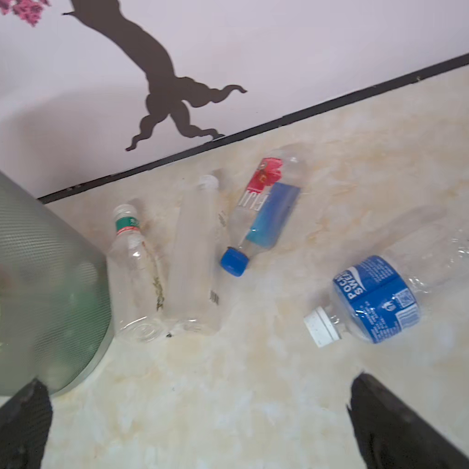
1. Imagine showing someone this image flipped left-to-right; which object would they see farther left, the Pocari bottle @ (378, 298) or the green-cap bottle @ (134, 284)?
the Pocari bottle
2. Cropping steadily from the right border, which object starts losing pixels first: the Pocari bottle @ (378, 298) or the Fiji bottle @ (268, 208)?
the Pocari bottle
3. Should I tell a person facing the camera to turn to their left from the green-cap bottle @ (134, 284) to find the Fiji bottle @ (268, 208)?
yes
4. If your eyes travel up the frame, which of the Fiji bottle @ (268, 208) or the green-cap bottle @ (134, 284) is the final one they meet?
the Fiji bottle
